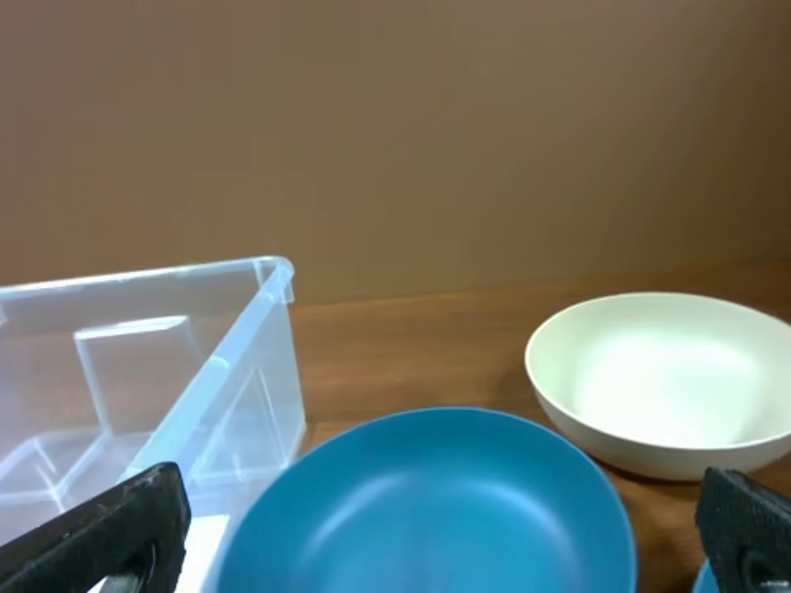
> Looking at the gripper, is the container at <116, 373> off to its left or its right?
left
> From fingertips to the dark blue bowl at <449, 501>, what's the distance, in mm?
255 millimeters from the fingertips.
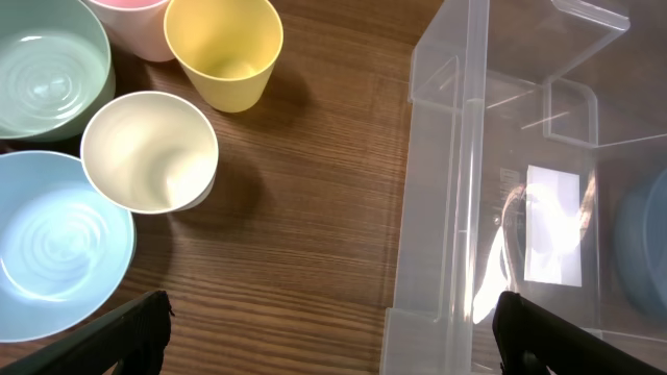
> Looking at the gripper, is the green cup at <56, 69> off to its left or its right?
left
> From fingertips to the yellow cup at <223, 32>, what's the distance, in mm?
258 millimeters from the fingertips.
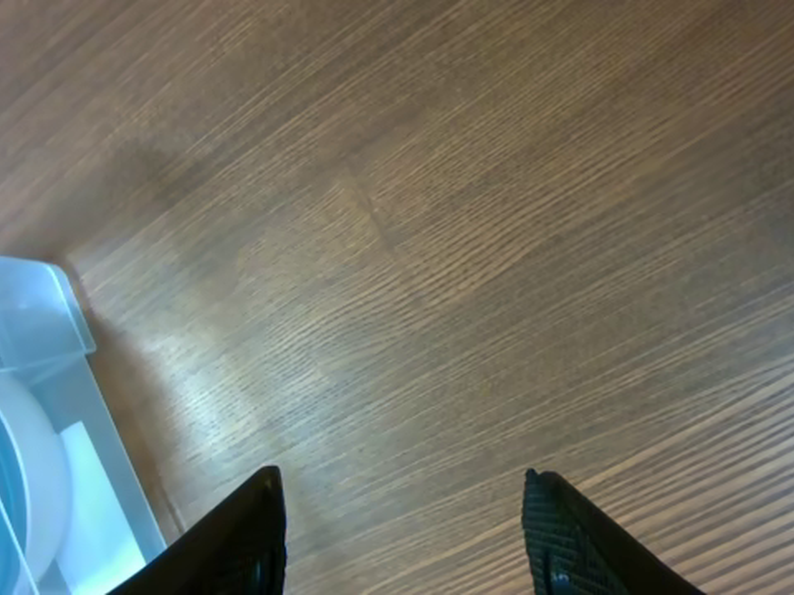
> Looking at the gripper, is the container at <23, 519> off to its left or its right?
left
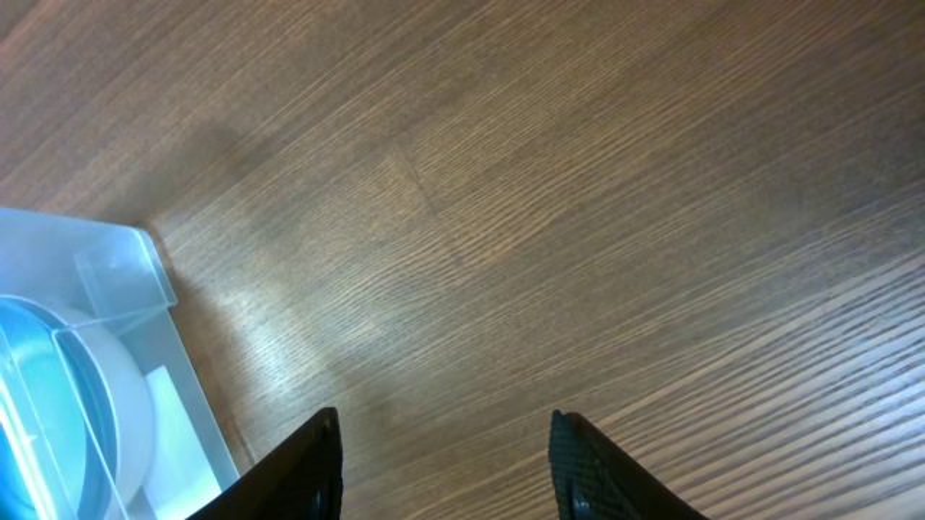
> Looking at the gripper, is the container at <113, 449> off to its left or its right?
left
